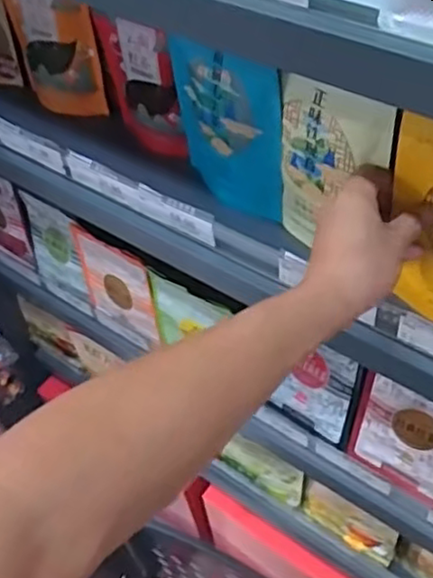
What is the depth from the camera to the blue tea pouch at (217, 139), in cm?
65.3
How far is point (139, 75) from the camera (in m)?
0.721
